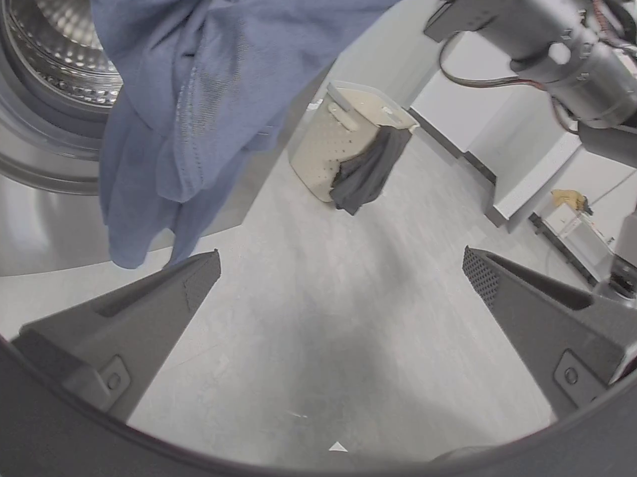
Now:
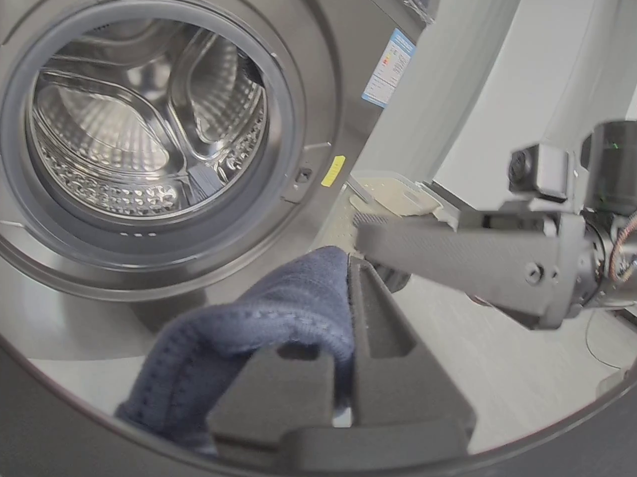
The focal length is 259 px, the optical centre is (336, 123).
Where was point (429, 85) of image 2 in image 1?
[418, 9]
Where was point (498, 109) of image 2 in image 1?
[484, 45]
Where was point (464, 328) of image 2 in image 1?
[428, 245]
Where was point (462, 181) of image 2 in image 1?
[439, 110]
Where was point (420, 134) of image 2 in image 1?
[404, 58]
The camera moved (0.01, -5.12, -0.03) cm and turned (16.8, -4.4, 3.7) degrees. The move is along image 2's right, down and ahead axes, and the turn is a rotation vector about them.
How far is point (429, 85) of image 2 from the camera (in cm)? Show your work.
Match in image 1: (418, 9)
Lens distortion: too large to triangulate
Estimated depth ≈ 160.7 cm
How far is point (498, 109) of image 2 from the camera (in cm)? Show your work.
Match in image 1: (484, 45)
Lens distortion: too large to triangulate
Estimated depth ≈ 214.3 cm
